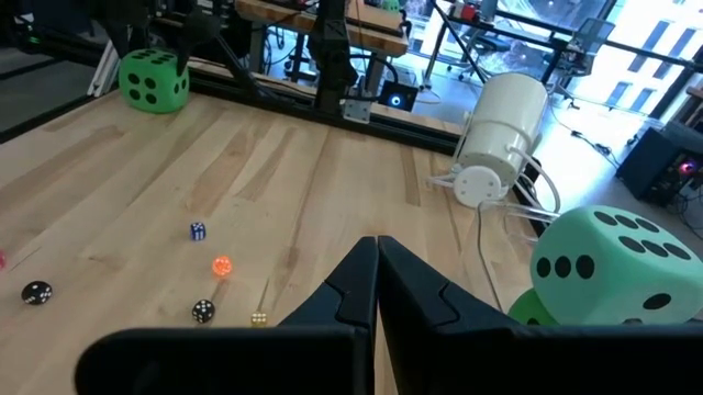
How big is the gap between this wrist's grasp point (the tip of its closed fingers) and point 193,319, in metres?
0.259

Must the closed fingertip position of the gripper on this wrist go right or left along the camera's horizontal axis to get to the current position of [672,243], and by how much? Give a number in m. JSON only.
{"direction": "right", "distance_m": 0.226}

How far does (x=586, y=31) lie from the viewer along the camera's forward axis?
385.0cm

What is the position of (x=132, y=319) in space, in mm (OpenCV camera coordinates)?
(-178, 103, 292)

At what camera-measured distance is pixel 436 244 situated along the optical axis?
0.467 metres

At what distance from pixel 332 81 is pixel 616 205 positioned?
2944 mm

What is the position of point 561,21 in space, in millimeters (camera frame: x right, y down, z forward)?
(2352, -1920, 3921)

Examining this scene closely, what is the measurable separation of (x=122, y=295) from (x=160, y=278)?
3.3cm

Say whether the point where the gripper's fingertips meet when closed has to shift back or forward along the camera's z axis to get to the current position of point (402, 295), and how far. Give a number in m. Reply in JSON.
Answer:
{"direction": "back", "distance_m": 0.028}

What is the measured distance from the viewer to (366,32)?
152.4 centimetres

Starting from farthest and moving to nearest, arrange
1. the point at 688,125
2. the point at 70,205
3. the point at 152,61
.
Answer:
the point at 688,125 > the point at 152,61 > the point at 70,205

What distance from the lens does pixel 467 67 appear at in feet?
13.539

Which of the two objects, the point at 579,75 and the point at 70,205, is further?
the point at 579,75

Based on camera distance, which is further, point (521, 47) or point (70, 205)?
point (521, 47)

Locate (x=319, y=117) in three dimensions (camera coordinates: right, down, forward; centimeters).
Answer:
(-5.8, -14.7, 68.5)

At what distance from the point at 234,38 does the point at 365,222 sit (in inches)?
62.17

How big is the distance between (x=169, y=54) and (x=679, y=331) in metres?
0.676

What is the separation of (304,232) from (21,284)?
258mm

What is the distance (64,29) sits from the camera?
706 mm

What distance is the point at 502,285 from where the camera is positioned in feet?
1.411

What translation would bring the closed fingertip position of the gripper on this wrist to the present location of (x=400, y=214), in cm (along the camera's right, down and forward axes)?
(6.1, 0.9, 39.3)

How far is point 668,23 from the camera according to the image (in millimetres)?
3714

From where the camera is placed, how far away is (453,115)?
125.04 inches

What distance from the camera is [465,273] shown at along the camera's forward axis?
431mm

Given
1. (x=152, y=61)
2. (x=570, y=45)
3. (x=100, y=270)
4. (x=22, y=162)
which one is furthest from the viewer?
(x=570, y=45)

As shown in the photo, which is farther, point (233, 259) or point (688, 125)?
point (688, 125)

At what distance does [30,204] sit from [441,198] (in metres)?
0.513
